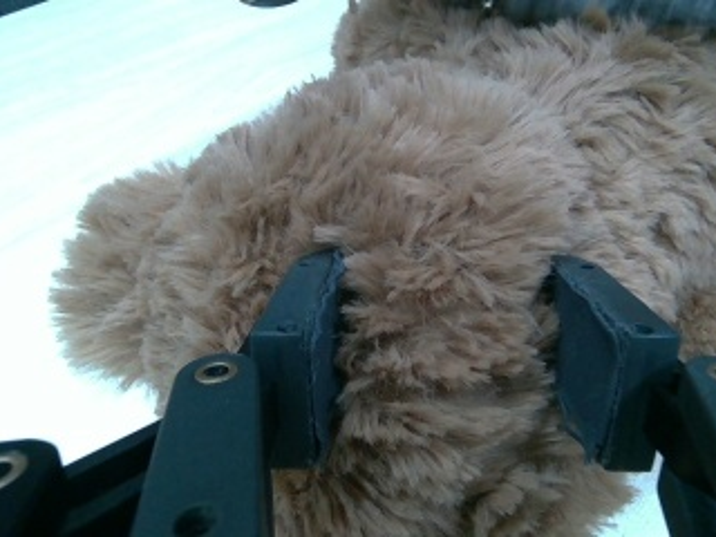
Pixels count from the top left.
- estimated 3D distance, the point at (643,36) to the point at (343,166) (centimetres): 9.8
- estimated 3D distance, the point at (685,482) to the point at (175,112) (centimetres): 27.7
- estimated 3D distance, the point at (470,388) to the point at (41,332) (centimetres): 18.6
